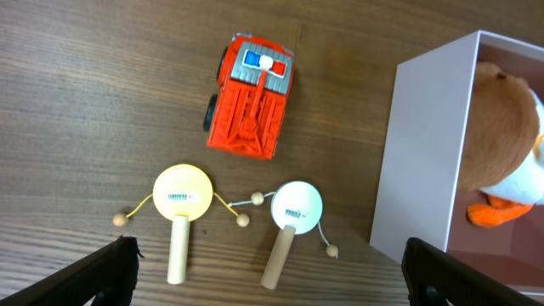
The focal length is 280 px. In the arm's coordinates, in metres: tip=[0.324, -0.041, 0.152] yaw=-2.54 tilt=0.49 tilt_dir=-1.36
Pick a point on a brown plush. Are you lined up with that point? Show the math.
Brown plush: at (501, 134)
Where the gripper would land: (236, 187)
Gap right in the picture ≈ 0.196 m
Gap up in the picture ≈ 0.049 m
Picture right, in the arm's axes = (cos(yaw), sin(yaw)) = (cos(-2.54), sin(-2.54)) = (-0.824, -0.566)
Picture up, in the arm's axes = (-sin(yaw), cos(yaw)) = (0.566, -0.824)
Move = gap right × picture right + gap up × picture up = 0.196 × (-0.824, -0.566) + 0.049 × (0.566, -0.824) = (-0.134, -0.151) m
Target = tip + move = (0.324, -0.041) + (-0.134, -0.151) = (0.190, -0.192) m
Length of the move = √((-0.134)² + (-0.151)²) = 0.202 m
Lined up (within 0.02 m)? 0.202 ≥ 0.02, so no
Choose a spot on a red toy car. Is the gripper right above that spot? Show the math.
Red toy car: at (256, 71)
Where the gripper would land: (236, 187)
Gap right in the picture ≈ 0.008 m
Gap up in the picture ≈ 0.088 m
Picture right, in the arm's axes = (cos(yaw), sin(yaw)) = (cos(-2.54), sin(-2.54)) = (-0.824, -0.566)
Picture up, in the arm's axes = (-sin(yaw), cos(yaw)) = (0.566, -0.824)
Move = gap right × picture right + gap up × picture up = 0.008 × (-0.824, -0.566) + 0.088 × (0.566, -0.824) = (0.043, -0.077) m
Target = tip + move = (0.324, -0.041) + (0.043, -0.077) = (0.367, -0.118) m
Length of the move = √(0.043² + (-0.077)²) = 0.088 m
Lined up (within 0.02 m)? 0.088 ≥ 0.02, so no
